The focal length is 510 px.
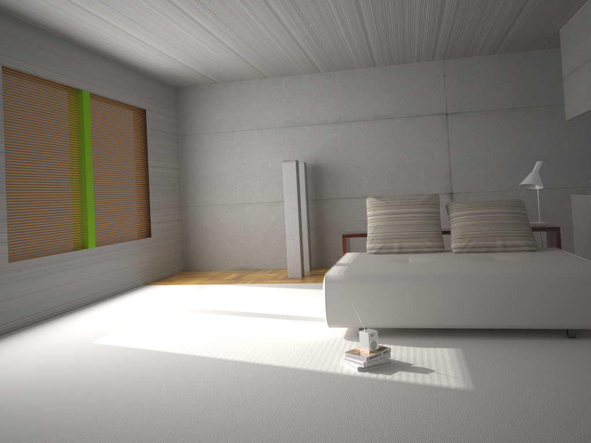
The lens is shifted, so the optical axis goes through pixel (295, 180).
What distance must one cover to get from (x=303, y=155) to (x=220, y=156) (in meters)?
1.44

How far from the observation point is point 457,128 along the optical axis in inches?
306

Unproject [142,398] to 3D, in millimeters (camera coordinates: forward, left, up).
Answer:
(3061, 916, -1310)

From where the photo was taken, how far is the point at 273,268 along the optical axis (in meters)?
8.35

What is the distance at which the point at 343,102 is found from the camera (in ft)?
26.7

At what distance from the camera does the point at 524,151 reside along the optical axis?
7.55 m

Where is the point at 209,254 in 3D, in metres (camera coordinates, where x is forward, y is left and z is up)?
(8.60, 1.45, -1.25)

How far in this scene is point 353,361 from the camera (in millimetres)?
3394

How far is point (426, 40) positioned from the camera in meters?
6.77

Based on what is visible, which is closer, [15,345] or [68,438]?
[68,438]

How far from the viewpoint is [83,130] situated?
20.4ft

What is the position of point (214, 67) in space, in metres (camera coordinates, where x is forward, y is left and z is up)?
(7.57, 1.19, 1.69)

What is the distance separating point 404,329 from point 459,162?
13.4 ft

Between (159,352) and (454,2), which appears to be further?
(454,2)

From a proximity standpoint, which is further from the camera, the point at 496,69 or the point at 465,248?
the point at 496,69

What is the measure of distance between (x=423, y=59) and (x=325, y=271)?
3.55 m

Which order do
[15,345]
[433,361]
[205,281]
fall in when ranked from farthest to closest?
1. [205,281]
2. [15,345]
3. [433,361]

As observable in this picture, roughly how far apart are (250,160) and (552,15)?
4.78 m

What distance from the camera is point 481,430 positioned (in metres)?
2.45

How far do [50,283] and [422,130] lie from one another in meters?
5.51

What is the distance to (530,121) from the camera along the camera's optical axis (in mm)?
7546

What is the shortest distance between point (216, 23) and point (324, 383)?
4.09m

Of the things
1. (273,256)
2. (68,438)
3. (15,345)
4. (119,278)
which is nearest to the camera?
(68,438)
